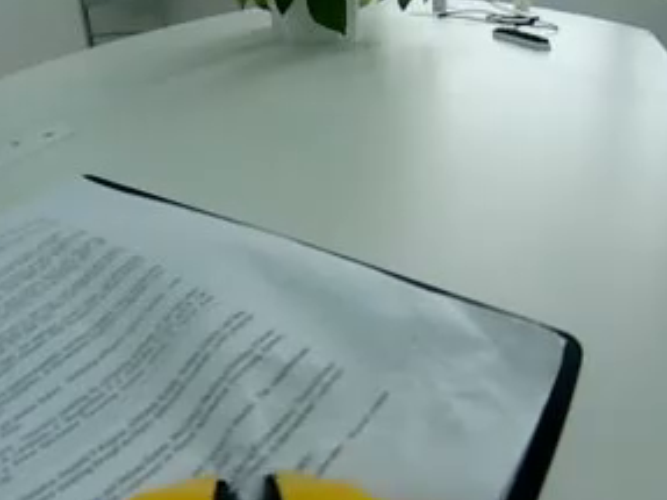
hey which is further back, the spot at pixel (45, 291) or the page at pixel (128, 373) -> the spot at pixel (45, 291)
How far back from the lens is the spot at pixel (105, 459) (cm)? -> approx. 11.7 centimetres
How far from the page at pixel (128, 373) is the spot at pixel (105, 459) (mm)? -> approx. 34 millimetres
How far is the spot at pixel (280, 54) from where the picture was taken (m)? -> approx. 0.633 metres
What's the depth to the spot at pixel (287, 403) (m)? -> approx. 0.137 metres
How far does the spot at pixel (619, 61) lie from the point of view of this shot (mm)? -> approx. 689 millimetres
